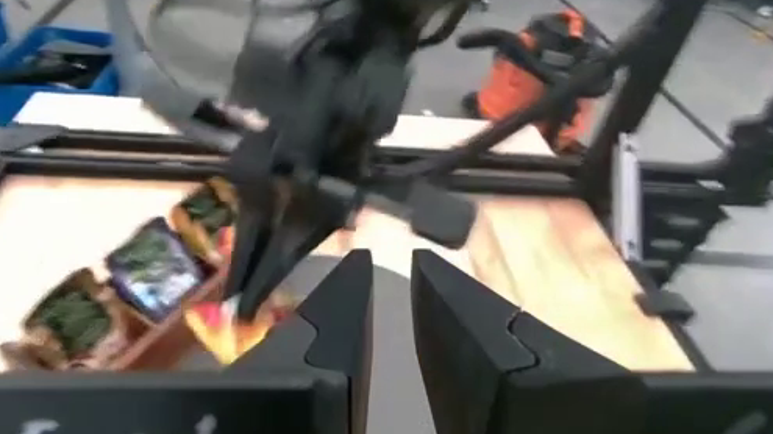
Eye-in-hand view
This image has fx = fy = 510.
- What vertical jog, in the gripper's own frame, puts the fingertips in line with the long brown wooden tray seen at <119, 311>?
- Down: 16.4 cm
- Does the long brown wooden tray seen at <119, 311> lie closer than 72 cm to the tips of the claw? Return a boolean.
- True
